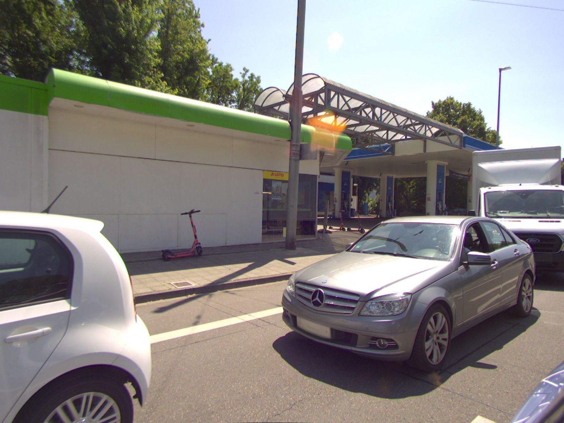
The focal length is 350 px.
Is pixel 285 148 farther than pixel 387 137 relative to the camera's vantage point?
No

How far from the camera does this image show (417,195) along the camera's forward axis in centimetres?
4805

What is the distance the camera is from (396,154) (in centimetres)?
2389

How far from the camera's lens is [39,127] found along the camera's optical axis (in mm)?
7358

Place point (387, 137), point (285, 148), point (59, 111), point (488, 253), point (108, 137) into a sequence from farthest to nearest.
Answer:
point (387, 137) → point (285, 148) → point (108, 137) → point (59, 111) → point (488, 253)

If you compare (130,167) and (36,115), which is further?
(130,167)

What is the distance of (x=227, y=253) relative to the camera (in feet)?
31.8

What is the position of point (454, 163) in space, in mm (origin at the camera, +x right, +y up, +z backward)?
(13926, 3720, -28654)

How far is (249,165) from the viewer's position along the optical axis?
1131 cm

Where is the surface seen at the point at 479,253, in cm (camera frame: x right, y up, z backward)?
(256, -53, -461)

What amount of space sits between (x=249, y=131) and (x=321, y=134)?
2979mm

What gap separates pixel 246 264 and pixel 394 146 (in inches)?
723

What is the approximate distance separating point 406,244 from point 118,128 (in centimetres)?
727

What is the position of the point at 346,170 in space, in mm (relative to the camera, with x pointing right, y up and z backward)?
(6064, 3700, -33222)

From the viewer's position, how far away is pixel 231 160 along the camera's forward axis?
10.8 m

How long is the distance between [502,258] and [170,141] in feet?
26.5

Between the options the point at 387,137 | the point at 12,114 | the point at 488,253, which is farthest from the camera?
the point at 387,137

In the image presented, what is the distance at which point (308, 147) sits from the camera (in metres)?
11.0

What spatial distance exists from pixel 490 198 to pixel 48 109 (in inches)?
420

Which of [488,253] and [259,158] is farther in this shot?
[259,158]

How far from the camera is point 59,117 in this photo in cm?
779

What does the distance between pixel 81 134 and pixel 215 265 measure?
433 centimetres

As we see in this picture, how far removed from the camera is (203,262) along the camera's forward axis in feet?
28.0
